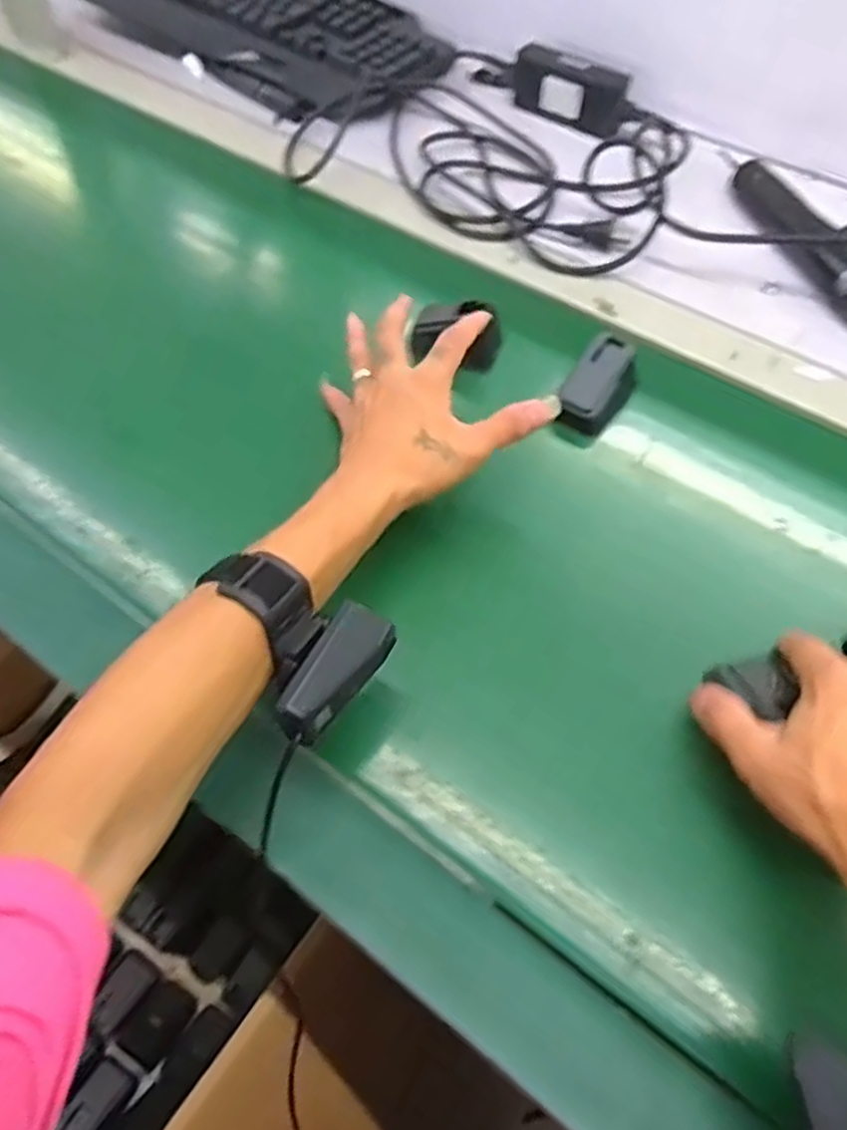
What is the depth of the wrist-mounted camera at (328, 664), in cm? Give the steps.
Opposite edges: (374, 613), (290, 739)
Actual span ≈ 7.5 cm
Span in the image = √((374 − 290)² + (739 − 613)²) = 151 px
Focal length ≈ 750 px
Distance from the camera = focal length × actual span ÷ span in the image = 750 × 7.5 ÷ 151 = 37.3 cm
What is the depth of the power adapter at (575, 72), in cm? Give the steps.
Opposite edges: (512, 71), (624, 110)
Actual span ≈ 11.3 cm
Span in the image = √((624 − 512)² + (110 − 71)²) = 119 px
Distance from the camera = focal length × actual span ÷ span in the image = 750 × 11.3 ÷ 119 = 71.2 cm
